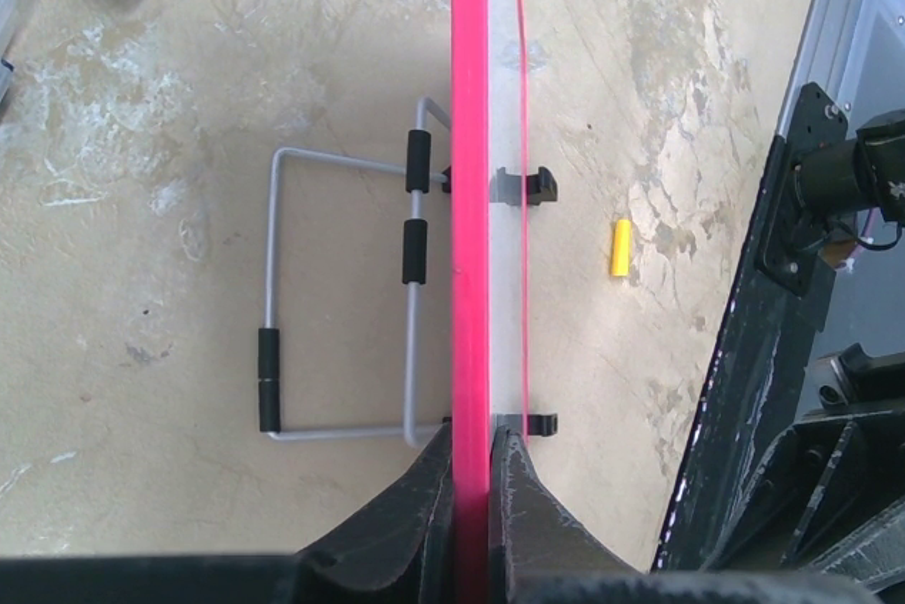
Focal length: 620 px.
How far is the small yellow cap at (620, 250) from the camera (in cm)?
45.7
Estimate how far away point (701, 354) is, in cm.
49.7
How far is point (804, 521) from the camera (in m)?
0.156
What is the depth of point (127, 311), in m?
0.284
